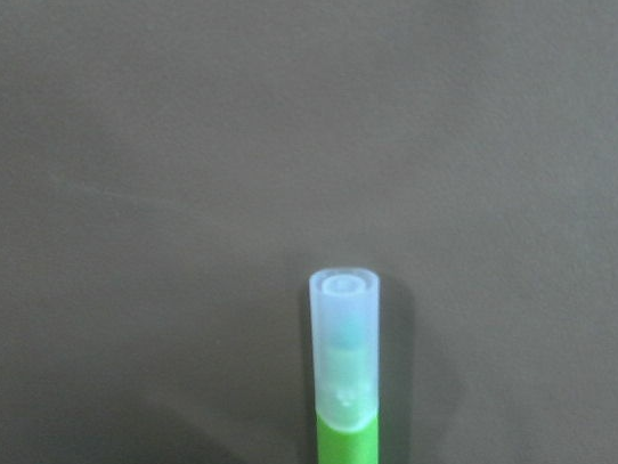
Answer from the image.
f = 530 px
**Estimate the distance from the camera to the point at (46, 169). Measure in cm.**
12.1

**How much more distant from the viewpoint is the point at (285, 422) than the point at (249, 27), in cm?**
3.6

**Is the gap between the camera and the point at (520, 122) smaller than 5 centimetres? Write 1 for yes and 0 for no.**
0

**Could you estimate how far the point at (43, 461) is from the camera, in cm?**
15.3

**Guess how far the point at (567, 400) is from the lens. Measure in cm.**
13.9

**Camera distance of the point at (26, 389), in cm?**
14.4

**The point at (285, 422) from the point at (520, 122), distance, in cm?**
9.7

